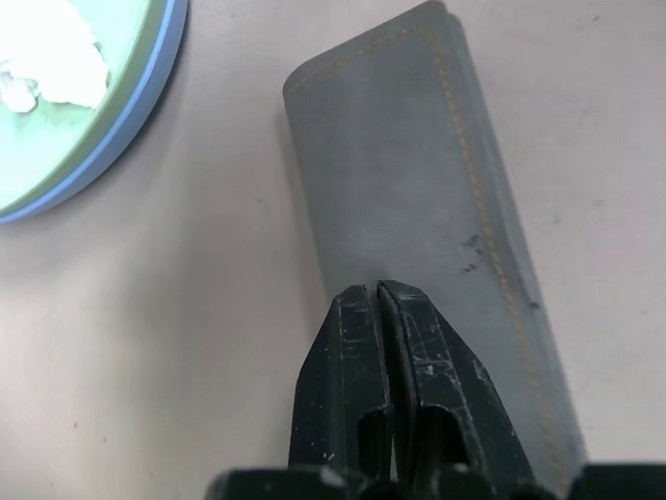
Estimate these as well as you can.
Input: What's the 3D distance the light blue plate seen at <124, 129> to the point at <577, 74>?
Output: 147 millimetres.
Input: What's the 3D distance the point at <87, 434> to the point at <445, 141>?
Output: 182 millimetres.
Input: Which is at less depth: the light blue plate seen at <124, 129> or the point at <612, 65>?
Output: The point at <612, 65>.
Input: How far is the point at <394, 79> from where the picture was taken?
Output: 104 millimetres.
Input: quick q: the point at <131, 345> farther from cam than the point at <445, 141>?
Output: Yes.
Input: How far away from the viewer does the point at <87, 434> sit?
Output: 171 millimetres.
